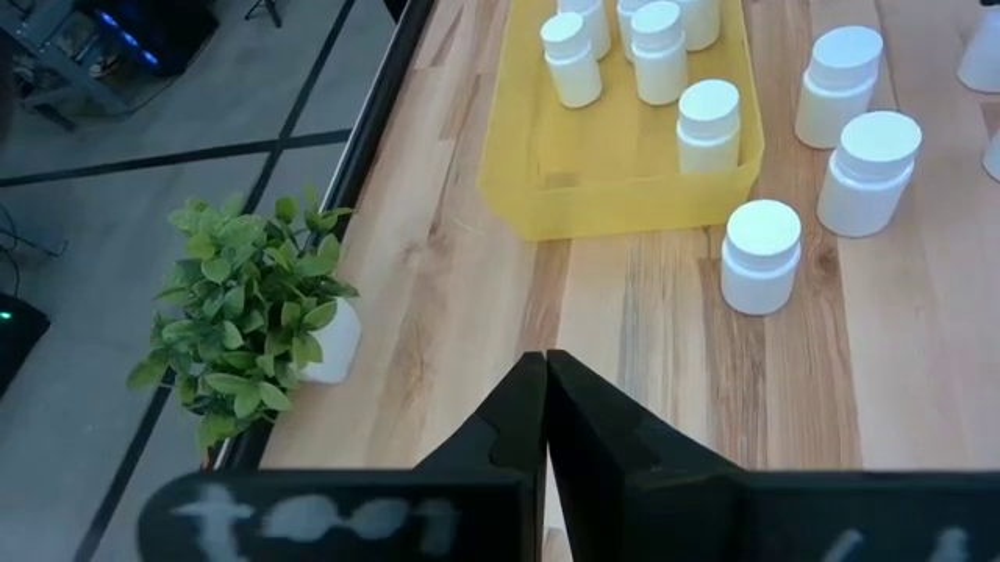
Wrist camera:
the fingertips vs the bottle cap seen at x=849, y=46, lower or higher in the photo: Lower.
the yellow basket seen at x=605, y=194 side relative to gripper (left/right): Right.
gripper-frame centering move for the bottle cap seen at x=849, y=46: 19.6 cm to the right / 8.8 cm up.
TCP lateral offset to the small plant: 17.0 cm to the left.
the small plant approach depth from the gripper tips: 20.1 cm.
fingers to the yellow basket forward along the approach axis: 24.1 cm.
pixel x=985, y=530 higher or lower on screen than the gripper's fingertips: Lower.
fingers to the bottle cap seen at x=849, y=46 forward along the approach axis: 23.6 cm.
